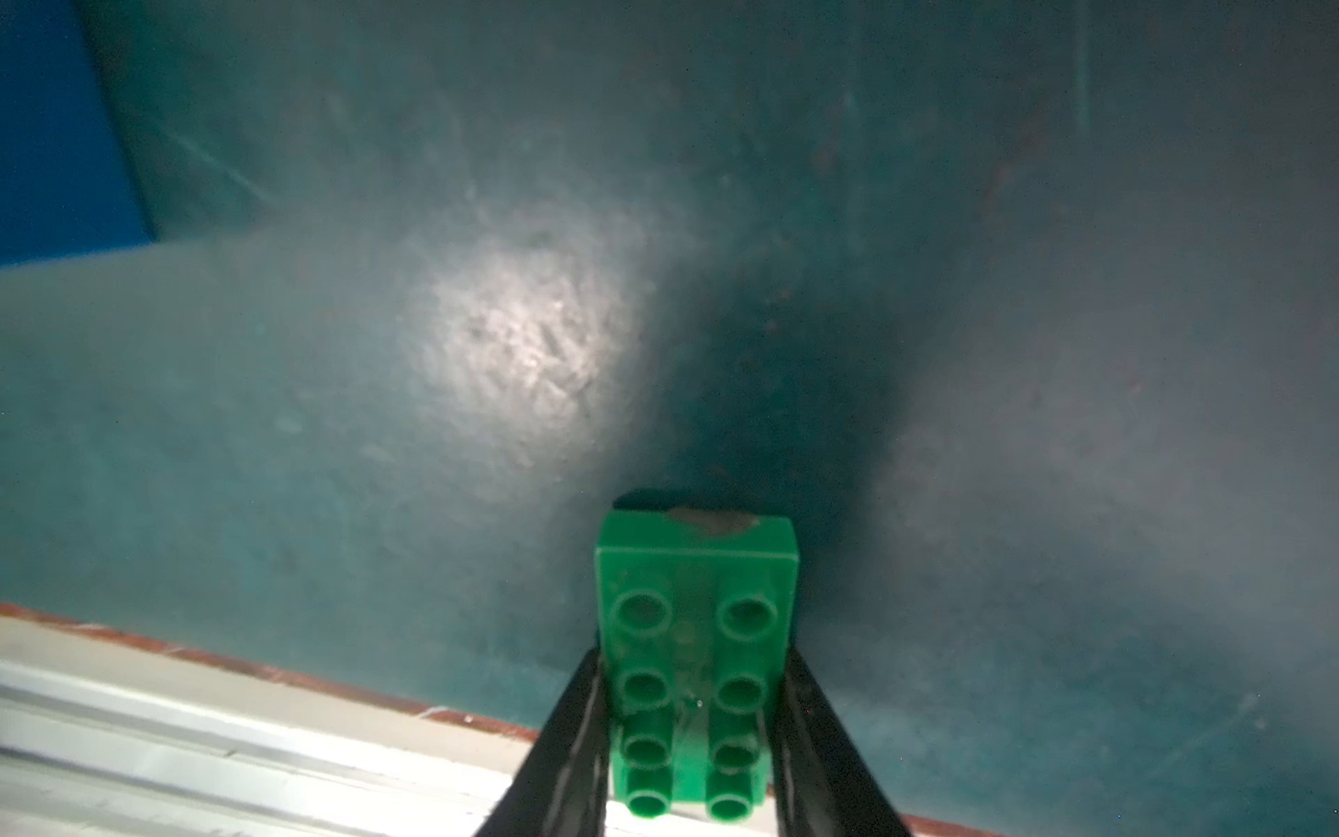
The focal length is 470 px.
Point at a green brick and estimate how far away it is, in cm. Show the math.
Position in the image: (694, 573)
Edges: (606, 659), (782, 669)
Span in the image = sqrt((782 - 606)^2 + (669 - 659)^2) = 176 px
Real span: about 3.0 cm
Depth = focal length * real span / span in the image = 470 * 3.0 / 176 = 8.0 cm
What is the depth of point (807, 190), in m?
0.06
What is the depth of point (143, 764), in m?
0.13
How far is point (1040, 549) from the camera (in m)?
0.08
